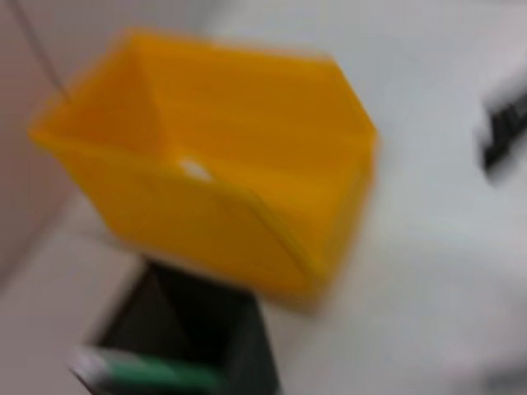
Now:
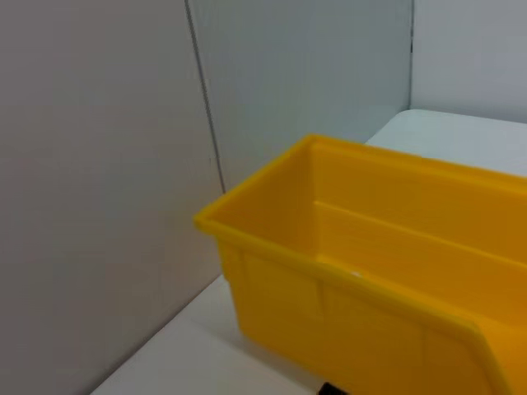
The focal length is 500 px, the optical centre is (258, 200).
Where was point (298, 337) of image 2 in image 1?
[149, 225]
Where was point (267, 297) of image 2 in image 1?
[114, 197]
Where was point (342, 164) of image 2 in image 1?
[171, 66]
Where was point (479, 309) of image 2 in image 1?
[301, 176]
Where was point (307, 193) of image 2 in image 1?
[147, 97]
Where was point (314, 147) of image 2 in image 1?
[144, 53]
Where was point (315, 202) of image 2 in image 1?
[158, 104]
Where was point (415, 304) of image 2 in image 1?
[213, 184]
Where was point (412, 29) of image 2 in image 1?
out of view
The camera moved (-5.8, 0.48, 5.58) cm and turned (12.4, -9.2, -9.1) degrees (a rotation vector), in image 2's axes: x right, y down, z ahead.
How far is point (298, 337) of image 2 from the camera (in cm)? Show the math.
In image 1: (149, 225)
Lens distortion: small
Corrected for the turn = (149, 225) rotated by (-12.4, 9.2, 9.1) degrees = (218, 323)
Parallax in x = 218 - 298 = -80 px
Pixels from centre = 218 - 258 = -40 px
Depth = (focal length * move right - pixels from centre * move ahead) / parallax = (500 * (-5.8) - (-40) * 5.58) / (-80) = (-2900 - (-223.2)) / (-80) = -2676.8 / (-80) = 33.5 cm
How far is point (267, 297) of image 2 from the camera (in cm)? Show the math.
In image 1: (114, 197)
Lens distortion: small
Corrected for the turn = (114, 197) rotated by (-12.4, 9.2, 9.1) degrees = (190, 288)
Parallax in x = 190 - 267 = -77 px
Pixels from centre = 190 - 258 = -68 px
Depth = (focal length * move right - pixels from centre * move ahead) / parallax = (500 * (-5.8) - (-68) * 5.58) / (-77) = (-2900 - (-379.44)) / (-77) = -2520.56 / (-77) = 32.7 cm
